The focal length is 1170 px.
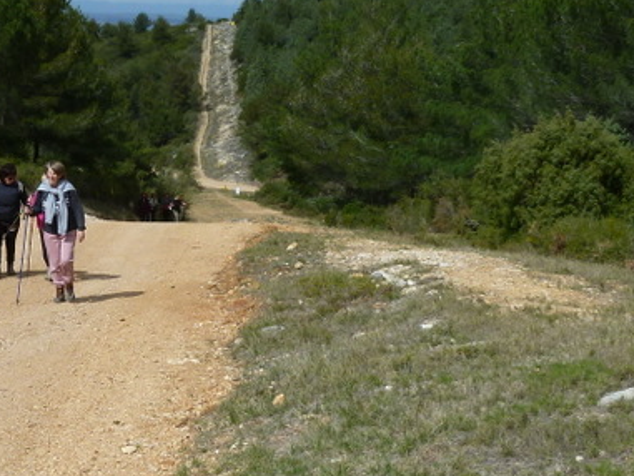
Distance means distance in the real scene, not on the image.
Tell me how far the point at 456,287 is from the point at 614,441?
596 centimetres

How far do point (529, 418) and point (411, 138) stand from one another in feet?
119

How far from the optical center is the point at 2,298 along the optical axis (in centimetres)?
1377

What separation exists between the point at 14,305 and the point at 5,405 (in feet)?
16.3

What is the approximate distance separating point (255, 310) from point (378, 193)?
32726mm

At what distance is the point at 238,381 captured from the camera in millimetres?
9161

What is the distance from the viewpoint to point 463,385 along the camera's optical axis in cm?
757

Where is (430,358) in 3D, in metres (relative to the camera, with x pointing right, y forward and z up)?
(0.79, 8.54, -0.86)

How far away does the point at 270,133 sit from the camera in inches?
1928

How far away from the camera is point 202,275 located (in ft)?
52.8

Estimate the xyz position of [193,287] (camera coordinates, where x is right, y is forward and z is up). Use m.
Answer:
(-1.57, 14.91, -0.63)

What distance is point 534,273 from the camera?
13.4 meters

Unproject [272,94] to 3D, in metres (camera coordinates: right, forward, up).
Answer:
(-2.71, 69.50, 8.48)

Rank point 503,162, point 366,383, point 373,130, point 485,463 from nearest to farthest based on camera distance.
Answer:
point 485,463 → point 366,383 → point 503,162 → point 373,130

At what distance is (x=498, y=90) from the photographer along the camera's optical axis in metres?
34.8

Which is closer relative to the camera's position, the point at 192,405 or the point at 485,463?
the point at 485,463

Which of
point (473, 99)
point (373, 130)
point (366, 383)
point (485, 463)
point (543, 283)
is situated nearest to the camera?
point (485, 463)

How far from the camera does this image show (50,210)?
43.5 ft

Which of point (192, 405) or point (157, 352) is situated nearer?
point (192, 405)

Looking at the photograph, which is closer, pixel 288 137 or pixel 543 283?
pixel 543 283

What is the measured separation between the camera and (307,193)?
49.2 m

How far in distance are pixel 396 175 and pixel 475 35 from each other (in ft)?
18.1

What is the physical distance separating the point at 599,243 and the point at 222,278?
7920mm
